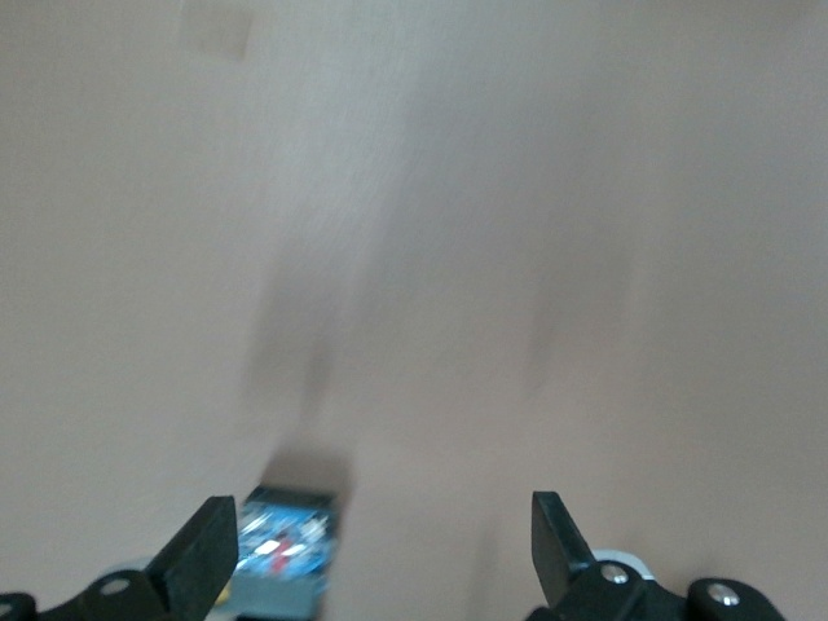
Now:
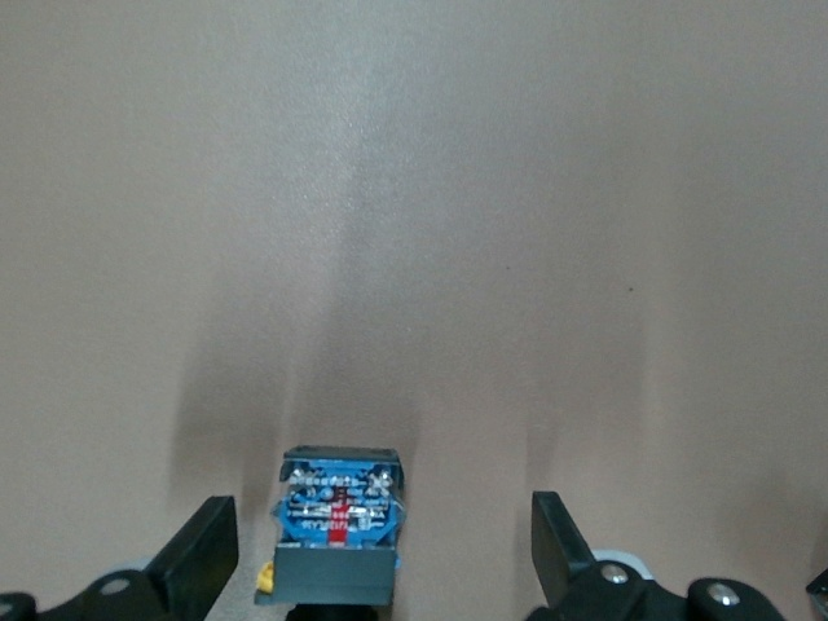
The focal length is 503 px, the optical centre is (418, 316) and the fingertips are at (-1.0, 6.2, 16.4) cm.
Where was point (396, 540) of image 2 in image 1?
[328, 570]
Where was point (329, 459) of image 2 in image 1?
[281, 505]
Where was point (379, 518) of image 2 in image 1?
[315, 553]
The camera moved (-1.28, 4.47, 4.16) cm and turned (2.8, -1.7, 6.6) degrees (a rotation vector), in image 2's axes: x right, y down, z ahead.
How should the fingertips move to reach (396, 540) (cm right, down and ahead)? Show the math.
Same point in image 1: (328, 570)
Lens distortion: small
Without the rotation = (328, 570) rotated by (-2.8, 1.7, -6.6) degrees = (373, 609)
Shift in y = 609 − 540 = 69 px
Pixels from centre = 609 − 316 = 293 px
Depth = (focal length × move down − pixels from centre × move ahead) / shift = (503 × 4.47 − 293 × 4.16) / 69 = (2248.41 − 1218.88) / 69 = 1029.53 / 69 = 14.9 cm
Right of the camera = (x − centre x) × depth / focal length = (396 − 418) × 14.9 / 503 = -0.7 cm
Down from the camera = (y − centre y) × depth / focal length = (540 − 316) × 14.9 / 503 = 6.6 cm
Offset = (right, down, depth) − fingertips = (-0.7, 6.6, 14.9) − (-1.0, 6.2, 16.4) = (0.3, 0.4, -1.5) cm
Between the fingers? yes
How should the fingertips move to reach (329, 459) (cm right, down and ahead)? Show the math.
Same point in image 1: (281, 505)
Lens distortion: small
Without the rotation = (281, 505) rotated by (-2.8, 1.7, -6.6) degrees = (319, 546)
Shift in y = 546 − 459 = 87 px
Pixels from centre = 546 − 316 = 230 px
Depth = (focal length × move down − pixels from centre × move ahead) / shift = (503 × 4.47 − 230 × 4.16) / 87 = (2248.41 − 956.8) / 87 = 1291.61 / 87 = 14.8 cm
Right of the camera = (x − centre x) × depth / focal length = (329 − 418) × 14.8 / 503 = -2.6 cm
Down from the camera = (y − centre y) × depth / focal length = (459 − 316) × 14.8 / 503 = 4.2 cm
Offset = (right, down, depth) − fingertips = (-2.6, 4.2, 14.8) − (-1.0, 6.2, 16.4) = (-1.6, -2.0, -1.6) cm
Between the fingers? no
